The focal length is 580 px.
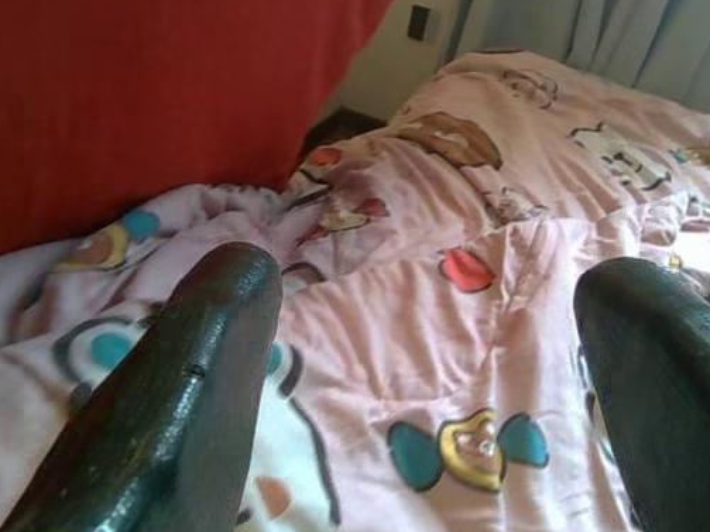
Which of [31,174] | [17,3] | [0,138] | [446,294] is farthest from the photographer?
[446,294]

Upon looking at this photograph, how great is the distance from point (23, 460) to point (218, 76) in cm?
30.8

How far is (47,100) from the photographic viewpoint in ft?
1.132

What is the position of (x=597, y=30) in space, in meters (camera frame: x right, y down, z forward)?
(0.559, -0.544, 1.255)

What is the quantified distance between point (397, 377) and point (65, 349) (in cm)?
24.0

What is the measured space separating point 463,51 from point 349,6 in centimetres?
91.0

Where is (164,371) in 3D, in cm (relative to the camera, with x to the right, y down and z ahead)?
(-2.2, 1.2, 6.6)

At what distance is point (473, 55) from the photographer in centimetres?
114.3

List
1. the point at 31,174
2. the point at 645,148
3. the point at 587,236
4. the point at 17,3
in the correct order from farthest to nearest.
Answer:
the point at 645,148, the point at 587,236, the point at 31,174, the point at 17,3

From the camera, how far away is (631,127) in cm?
104.4

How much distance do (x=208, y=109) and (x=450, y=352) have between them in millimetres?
296

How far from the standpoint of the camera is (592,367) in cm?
9.9

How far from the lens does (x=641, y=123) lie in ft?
3.489

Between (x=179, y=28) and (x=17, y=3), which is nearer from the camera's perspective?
(x=17, y=3)

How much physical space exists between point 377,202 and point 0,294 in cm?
40.2

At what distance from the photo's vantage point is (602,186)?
0.831 metres

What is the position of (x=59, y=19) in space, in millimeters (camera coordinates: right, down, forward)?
(-156, -131, 305)

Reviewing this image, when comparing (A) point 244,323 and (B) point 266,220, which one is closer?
(A) point 244,323

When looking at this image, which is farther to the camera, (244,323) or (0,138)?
(0,138)

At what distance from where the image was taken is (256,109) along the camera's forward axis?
556 millimetres

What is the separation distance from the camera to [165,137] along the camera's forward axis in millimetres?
476

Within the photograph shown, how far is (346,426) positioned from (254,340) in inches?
13.18

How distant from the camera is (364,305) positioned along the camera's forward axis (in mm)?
510
